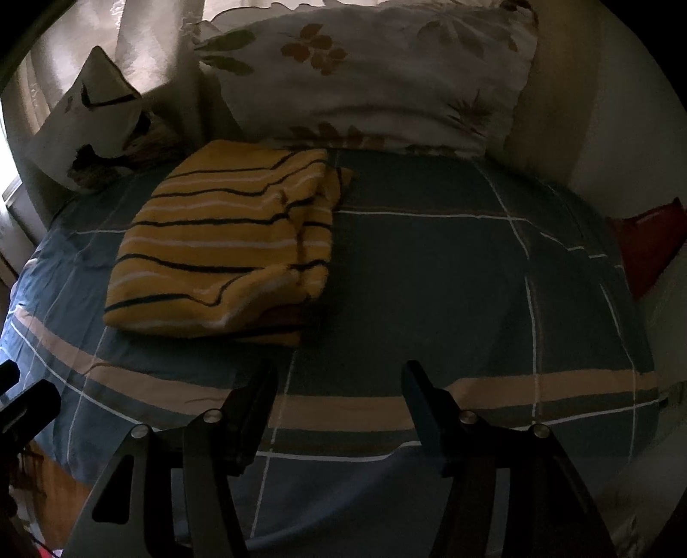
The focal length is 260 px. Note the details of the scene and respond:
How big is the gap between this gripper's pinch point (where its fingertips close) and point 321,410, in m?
0.06

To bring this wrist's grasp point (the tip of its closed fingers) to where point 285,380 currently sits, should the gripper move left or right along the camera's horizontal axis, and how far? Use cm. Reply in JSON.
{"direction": "left", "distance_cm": 4.1}

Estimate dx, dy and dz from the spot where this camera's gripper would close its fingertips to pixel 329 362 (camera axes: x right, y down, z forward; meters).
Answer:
(-0.010, 0.013, 0.055)

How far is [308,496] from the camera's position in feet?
0.43

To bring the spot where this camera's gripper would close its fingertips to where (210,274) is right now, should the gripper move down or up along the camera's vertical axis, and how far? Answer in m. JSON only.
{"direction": "up", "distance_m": 0.050}

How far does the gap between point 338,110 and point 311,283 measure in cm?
28.2

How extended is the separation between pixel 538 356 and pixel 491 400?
6.5 centimetres

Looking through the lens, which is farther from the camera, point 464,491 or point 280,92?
point 280,92

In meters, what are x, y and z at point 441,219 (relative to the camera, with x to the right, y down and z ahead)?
(0.106, -0.078, 0.263)

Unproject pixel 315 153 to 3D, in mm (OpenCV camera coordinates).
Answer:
(-28, -150, 256)

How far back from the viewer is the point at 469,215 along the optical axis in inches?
10.61

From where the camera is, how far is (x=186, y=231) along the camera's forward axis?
193mm

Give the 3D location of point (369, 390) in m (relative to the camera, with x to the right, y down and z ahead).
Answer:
(0.018, 0.067, 0.172)

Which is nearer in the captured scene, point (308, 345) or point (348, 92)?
point (308, 345)

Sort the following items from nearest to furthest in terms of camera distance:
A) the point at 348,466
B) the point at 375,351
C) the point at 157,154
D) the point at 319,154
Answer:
1. the point at 348,466
2. the point at 375,351
3. the point at 319,154
4. the point at 157,154

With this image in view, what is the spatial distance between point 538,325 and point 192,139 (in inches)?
23.15

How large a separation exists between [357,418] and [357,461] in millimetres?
30

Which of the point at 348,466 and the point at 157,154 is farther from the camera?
the point at 157,154

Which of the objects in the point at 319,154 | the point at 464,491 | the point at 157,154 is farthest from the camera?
the point at 157,154

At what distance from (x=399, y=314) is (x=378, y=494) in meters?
0.13

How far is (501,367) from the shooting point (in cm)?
17.3

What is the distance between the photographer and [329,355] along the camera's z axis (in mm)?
187

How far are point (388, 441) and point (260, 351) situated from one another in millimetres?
112

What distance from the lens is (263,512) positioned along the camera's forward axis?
4.82 inches

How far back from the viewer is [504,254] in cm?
23.6

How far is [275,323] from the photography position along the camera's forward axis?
0.18 m

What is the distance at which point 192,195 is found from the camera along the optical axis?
21.5cm
